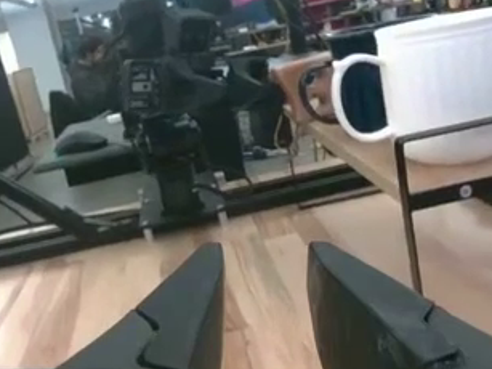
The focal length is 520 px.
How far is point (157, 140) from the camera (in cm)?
71.4
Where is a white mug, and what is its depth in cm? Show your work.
Position in the image: (446, 58)
Edge pixels: (417, 21), (440, 126)
Size in pixels = √((440 − 417)² + (126 − 21)²) = 107 px
True size ≈ 6.6 cm
Depth = focal length × true size ÷ size in pixels = 520 × 6.6 ÷ 107 = 32.1 cm
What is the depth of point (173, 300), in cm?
7.6
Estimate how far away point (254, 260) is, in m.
0.595
